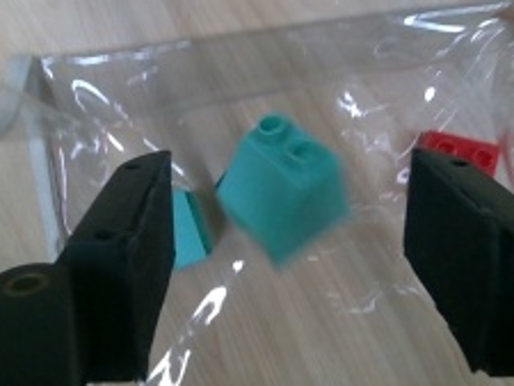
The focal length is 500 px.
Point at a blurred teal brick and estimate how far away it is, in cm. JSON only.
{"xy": [284, 188], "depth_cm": 19.5}
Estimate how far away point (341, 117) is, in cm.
23.7
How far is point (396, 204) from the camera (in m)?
0.238
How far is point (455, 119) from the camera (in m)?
0.235
